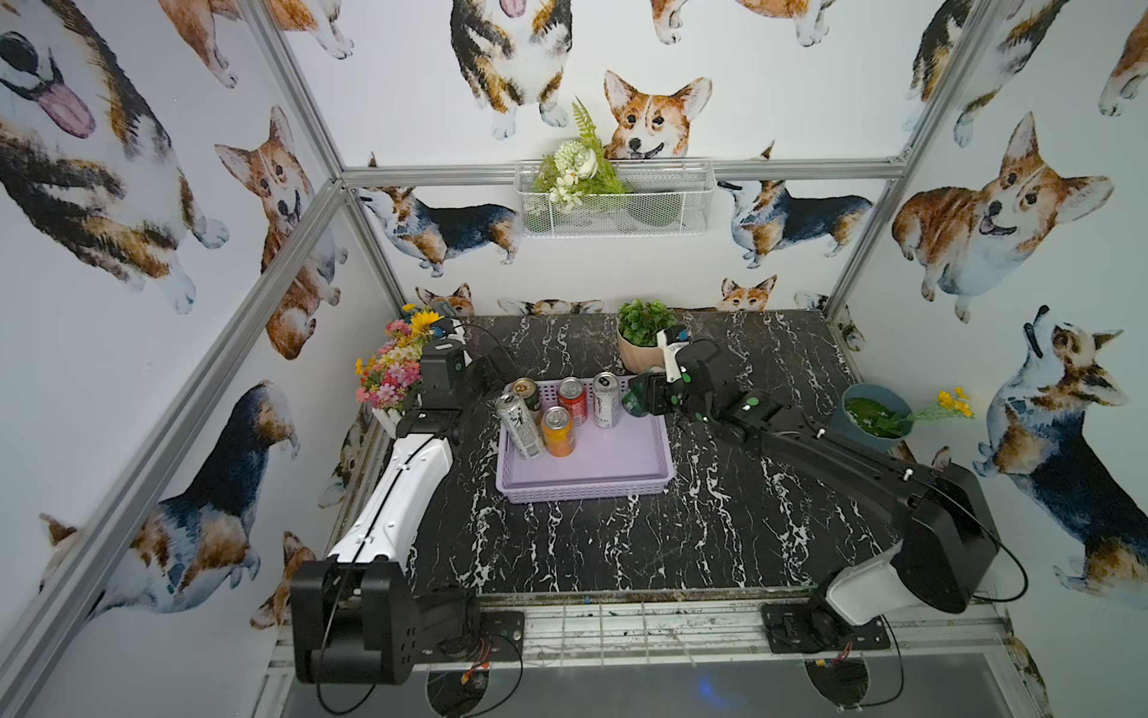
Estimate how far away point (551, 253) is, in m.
1.13
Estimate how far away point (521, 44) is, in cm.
78.9
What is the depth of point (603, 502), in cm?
90.5
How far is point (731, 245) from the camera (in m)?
1.11
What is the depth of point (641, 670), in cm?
74.9
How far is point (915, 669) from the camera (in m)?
0.72
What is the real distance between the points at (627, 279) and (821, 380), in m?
0.55
